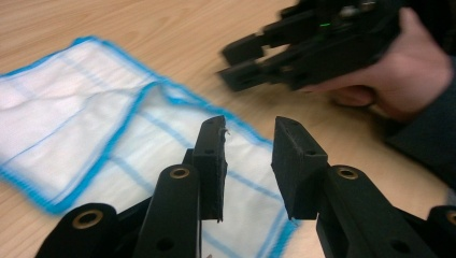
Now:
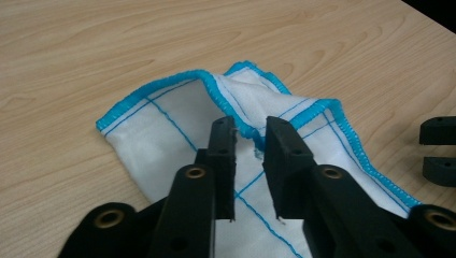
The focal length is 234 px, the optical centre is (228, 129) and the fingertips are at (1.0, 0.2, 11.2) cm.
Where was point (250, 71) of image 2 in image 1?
[88, 43]
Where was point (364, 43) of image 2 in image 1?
[207, 6]
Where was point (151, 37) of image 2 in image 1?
out of view
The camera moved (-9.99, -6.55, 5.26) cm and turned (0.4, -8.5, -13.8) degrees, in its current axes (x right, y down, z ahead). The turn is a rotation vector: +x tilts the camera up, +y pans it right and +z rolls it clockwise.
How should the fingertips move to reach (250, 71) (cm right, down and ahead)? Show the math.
Match in image 1: (88, 43)
Lens distortion: small
Without the rotation = (88, 43) rotated by (-0.4, 8.5, 13.8) degrees = (154, 26)
Parallax in x = 154 − 250 = -96 px
Pixels from centre = 154 − 228 = -74 px
Depth = (focal length × move right − pixels from centre × move ahead) / parallax = (234 × (-9.99) − (-74) × 5.26) / (-96) = (-2337.66 − (-389.24)) / (-96) = -1948.42 / (-96) = 20.3 cm
Right of the camera = (x − centre x) × depth / focal length = (250 − 228) × 20.3 / 234 = 1.9 cm
Down from the camera = (y − centre y) × depth / focal length = (71 − 129) × 20.3 / 234 = -5.0 cm
Offset = (right, down, depth) − fingertips = (1.9, -5.0, 20.3) − (1.0, 0.2, 11.2) = (0.9, -5.2, 9.1) cm
Between the fingers? no
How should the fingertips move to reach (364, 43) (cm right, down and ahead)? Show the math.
Match in image 1: (207, 6)
Lens distortion: small
Without the rotation = (207, 6) rotated by (-0.4, 8.5, 13.8) degrees = (271, 10)
Parallax in x = 271 − 364 = -93 px
Pixels from centre = 271 − 228 = 43 px
Depth = (focal length × move right − pixels from centre × move ahead) / parallax = (234 × (-9.99) − 43 × 5.26) / (-93) = (-2337.66 − 226.18) / (-93) = -2563.84 / (-93) = 27.6 cm
Right of the camera ≈ 16.2 cm
Down from the camera ≈ -10.2 cm
Offset = (right, down, depth) − fingertips = (16.2, -10.2, 27.6) − (1.0, 0.2, 11.2) = (15.2, -10.4, 16.4) cm
Between the fingers? no
